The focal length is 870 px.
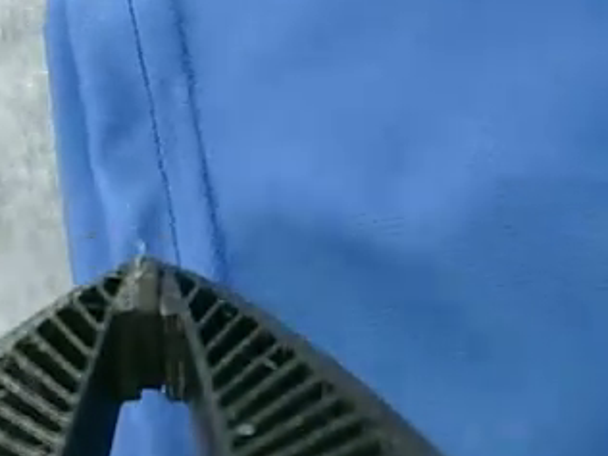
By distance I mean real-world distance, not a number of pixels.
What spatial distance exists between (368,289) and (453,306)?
13 millimetres

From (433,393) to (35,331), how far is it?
0.215 feet

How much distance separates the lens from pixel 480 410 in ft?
0.47

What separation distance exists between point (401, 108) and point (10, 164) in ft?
0.23

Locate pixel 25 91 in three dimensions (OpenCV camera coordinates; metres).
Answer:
(-0.050, -0.024, 0.152)

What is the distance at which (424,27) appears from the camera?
0.474ft

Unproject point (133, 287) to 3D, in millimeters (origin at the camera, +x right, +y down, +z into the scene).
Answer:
(-23, 8, 116)

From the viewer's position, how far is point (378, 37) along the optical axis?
14.5 centimetres

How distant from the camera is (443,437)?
0.469 ft

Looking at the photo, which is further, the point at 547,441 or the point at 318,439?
the point at 547,441

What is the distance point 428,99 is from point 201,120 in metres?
0.04

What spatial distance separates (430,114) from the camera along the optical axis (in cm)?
14.4

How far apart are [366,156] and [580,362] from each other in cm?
4.4

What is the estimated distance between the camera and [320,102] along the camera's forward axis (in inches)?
5.74

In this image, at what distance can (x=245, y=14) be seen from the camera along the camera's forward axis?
147 millimetres

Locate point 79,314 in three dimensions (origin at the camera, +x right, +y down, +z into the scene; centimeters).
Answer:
(-2.8, 1.1, 11.1)

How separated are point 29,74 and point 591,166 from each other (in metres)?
0.10

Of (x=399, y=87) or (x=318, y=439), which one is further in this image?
(x=399, y=87)

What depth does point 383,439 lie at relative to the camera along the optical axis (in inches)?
3.66

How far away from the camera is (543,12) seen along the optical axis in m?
0.14
